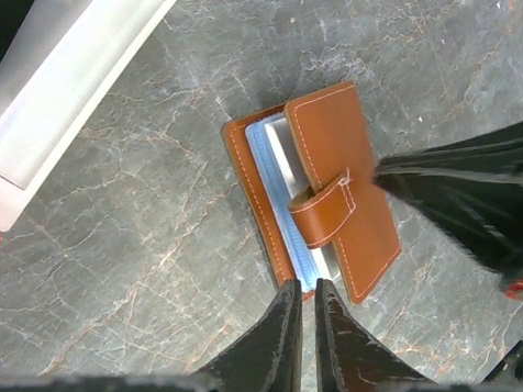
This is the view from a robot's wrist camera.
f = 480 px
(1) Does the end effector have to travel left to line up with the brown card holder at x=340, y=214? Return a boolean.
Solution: False
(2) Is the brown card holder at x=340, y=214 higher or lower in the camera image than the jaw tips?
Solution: In the camera image, the brown card holder at x=340, y=214 appears higher than the jaw tips.
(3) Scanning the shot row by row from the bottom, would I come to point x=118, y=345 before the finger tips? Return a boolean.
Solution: True.
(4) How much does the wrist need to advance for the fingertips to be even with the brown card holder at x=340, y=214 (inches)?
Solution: 2.7 in in the pointing direction.
